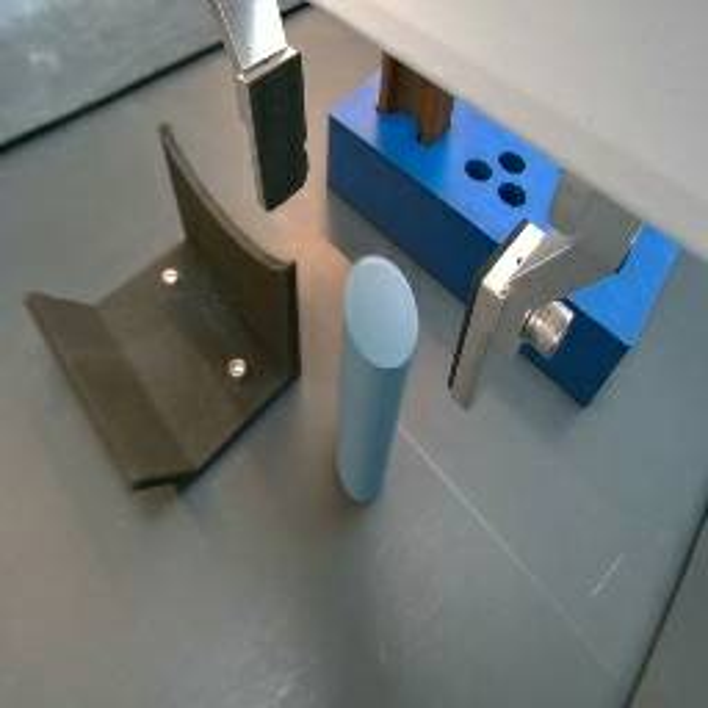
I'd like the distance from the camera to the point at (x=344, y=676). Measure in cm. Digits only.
20.2
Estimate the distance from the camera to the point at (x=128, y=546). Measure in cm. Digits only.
22.3
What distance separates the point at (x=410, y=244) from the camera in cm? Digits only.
31.8
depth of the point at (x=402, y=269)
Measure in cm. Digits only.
31.7
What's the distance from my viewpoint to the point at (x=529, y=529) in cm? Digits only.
23.6
